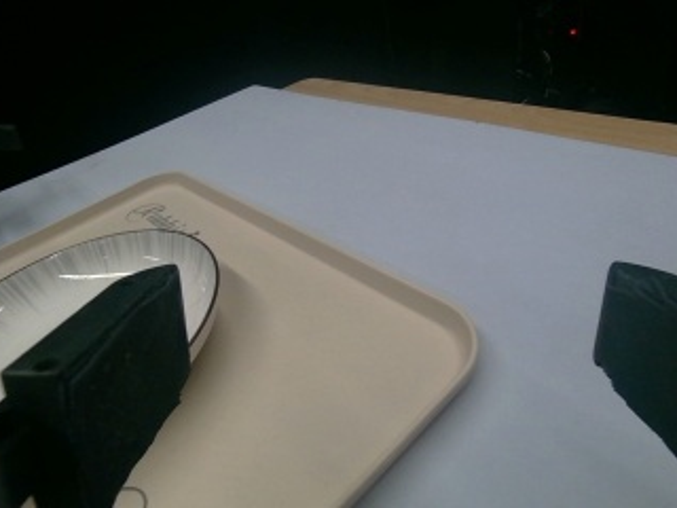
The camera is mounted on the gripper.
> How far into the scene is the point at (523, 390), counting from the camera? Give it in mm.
about 203mm
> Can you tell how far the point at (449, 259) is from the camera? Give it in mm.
about 286mm
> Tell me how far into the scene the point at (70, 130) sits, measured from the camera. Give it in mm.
about 675mm
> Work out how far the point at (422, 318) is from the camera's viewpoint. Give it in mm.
about 245mm
